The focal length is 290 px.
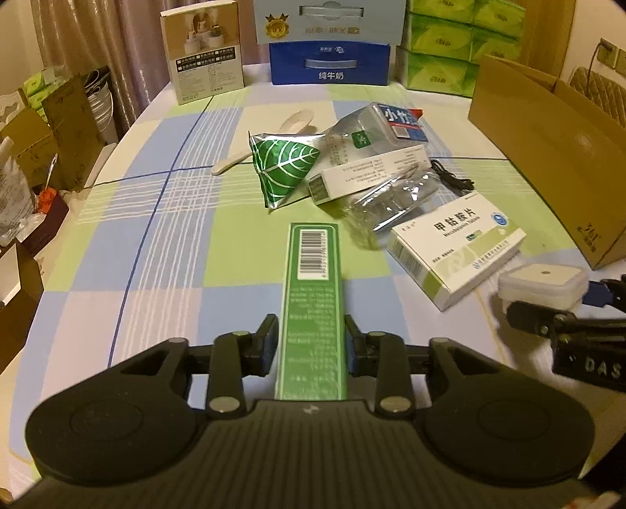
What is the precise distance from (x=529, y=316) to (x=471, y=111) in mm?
407

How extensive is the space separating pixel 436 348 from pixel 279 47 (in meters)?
0.54

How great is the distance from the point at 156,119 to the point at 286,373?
49.4cm

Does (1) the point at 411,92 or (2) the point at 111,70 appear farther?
(2) the point at 111,70

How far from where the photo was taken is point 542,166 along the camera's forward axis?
276 mm

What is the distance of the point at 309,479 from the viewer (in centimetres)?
4.0

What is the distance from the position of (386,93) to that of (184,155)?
0.37 metres

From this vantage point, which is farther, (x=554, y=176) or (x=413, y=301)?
(x=554, y=176)

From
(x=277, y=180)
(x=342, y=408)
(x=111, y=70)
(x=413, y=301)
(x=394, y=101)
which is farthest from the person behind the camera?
(x=111, y=70)

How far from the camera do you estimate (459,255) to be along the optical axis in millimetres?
201

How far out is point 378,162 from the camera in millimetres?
258

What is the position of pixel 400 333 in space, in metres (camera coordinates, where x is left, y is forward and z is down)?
(-0.063, 0.190, 0.058)

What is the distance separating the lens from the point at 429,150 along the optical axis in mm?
347

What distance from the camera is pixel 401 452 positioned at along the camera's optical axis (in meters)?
0.04

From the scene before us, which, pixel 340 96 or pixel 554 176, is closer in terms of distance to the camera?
pixel 554 176

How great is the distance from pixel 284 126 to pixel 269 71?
30.9cm

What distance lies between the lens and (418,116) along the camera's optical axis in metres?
0.37

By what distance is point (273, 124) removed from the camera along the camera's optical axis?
0.39 m

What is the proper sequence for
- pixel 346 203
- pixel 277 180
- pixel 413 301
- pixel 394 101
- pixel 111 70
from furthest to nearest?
pixel 111 70, pixel 394 101, pixel 277 180, pixel 346 203, pixel 413 301

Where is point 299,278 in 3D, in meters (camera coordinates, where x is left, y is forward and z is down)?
(0.006, 0.146, 0.014)

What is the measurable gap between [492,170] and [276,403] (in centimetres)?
39.4

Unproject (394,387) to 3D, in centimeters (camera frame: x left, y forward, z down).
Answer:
(-2.2, 6.7, 3.5)

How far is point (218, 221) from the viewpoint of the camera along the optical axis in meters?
0.27
